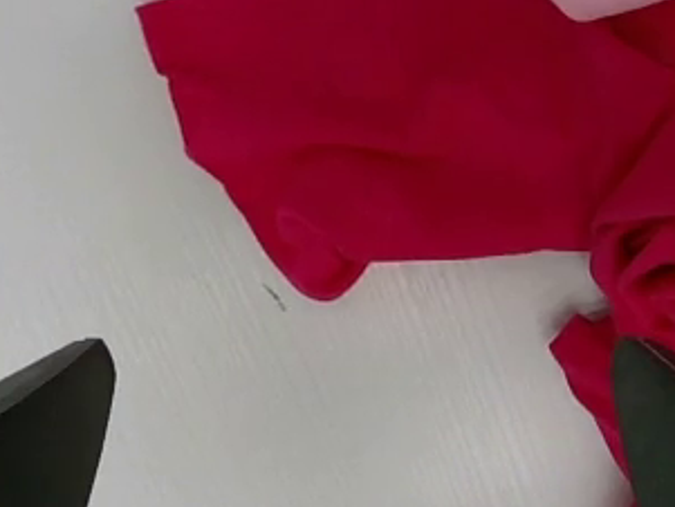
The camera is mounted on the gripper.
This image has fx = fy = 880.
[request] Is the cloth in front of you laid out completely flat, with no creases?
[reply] No, it is creased and bunched up on the right side.
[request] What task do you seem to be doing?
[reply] I seem to be handling a piece of cloth on a table, perhaps to straighten or fold it.
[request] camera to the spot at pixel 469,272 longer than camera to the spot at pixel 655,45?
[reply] yes
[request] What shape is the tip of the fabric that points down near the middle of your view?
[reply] It is a rounded point.
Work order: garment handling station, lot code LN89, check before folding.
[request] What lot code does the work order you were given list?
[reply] Lot code LN89
